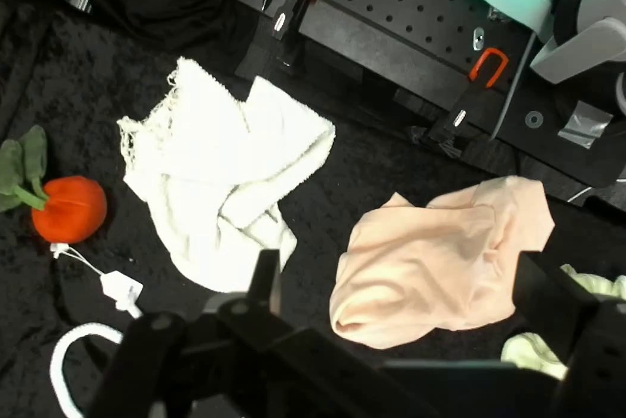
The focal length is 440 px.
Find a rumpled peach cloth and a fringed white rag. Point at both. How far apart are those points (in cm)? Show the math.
Rumpled peach cloth: at (422, 268), depth ≈ 46.2 cm
Fringed white rag: at (219, 167), depth ≈ 50.0 cm
Gap in the image plane ≈ 24.8 cm
Depth gap = 50.0 − 46.2 = 3.8 cm
Total distance = √(gap in the image plane² + depth gap²) = √(24.8² + 3.8²) = 25.1 cm
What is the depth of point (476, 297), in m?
0.47
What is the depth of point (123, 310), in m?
0.57
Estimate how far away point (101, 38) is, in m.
0.55
